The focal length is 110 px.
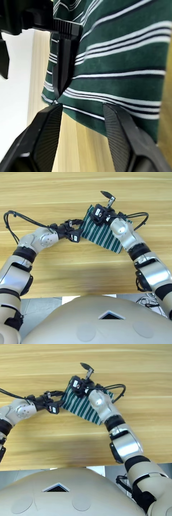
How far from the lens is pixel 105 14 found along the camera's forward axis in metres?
0.101

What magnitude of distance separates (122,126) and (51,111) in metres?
0.046

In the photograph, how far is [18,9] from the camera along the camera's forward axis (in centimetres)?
11.8

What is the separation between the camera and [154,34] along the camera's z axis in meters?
0.079

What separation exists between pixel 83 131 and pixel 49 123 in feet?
0.249

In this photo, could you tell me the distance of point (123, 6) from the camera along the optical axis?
9.2cm

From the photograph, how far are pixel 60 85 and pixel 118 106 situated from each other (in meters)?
0.095

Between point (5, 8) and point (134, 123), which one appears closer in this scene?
point (134, 123)

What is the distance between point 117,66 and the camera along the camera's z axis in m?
0.094

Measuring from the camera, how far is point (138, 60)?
0.085 m

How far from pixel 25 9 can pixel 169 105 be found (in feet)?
0.552

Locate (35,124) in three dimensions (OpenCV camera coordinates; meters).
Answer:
(-0.029, 0.022, 0.060)

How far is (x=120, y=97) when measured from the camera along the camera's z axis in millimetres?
90

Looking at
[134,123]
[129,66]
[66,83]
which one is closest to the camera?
[134,123]

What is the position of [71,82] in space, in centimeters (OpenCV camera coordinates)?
(-2.0, -0.5, 14.5)

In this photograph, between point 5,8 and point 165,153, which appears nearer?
point 165,153

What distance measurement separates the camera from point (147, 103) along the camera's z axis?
0.079 meters

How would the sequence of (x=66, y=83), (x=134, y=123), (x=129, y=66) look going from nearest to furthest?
(x=134, y=123), (x=129, y=66), (x=66, y=83)

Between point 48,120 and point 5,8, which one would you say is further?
point 5,8

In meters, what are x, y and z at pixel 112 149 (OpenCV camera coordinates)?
(0.018, 0.043, 0.073)

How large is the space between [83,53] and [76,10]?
0.090m

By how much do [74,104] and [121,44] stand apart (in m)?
0.082

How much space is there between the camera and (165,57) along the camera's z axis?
0.247ft
